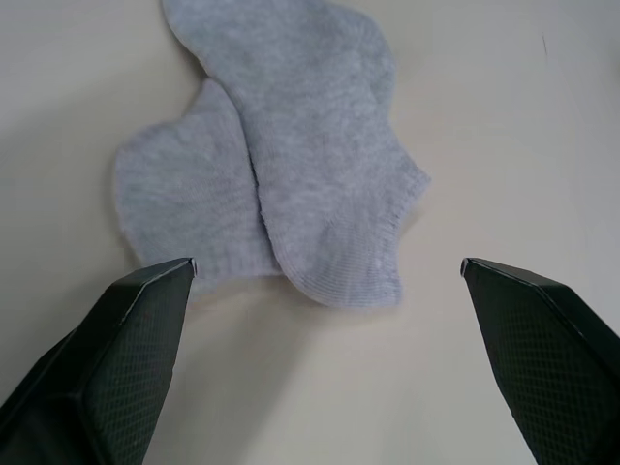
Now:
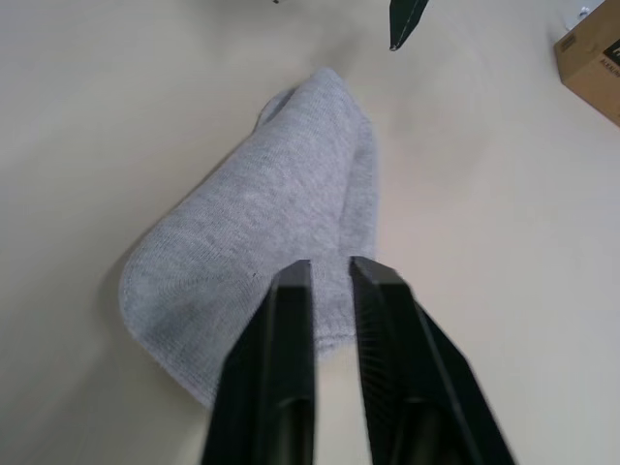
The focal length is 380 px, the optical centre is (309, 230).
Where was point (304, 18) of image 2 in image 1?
out of view
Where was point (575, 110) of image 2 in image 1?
out of view
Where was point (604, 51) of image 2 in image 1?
out of view
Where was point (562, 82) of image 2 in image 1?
out of view
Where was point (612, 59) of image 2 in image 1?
out of view
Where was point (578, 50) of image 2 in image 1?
out of view
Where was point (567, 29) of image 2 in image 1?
out of view
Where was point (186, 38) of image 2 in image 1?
out of view
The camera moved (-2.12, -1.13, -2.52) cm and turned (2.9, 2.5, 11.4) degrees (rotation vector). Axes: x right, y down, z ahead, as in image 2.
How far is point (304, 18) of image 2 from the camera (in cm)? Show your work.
In image 1: out of view, so can't triangulate
Depth ~ 26.4 cm
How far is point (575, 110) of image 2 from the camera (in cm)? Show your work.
In image 1: out of view, so can't triangulate
Depth ~ 41.2 cm
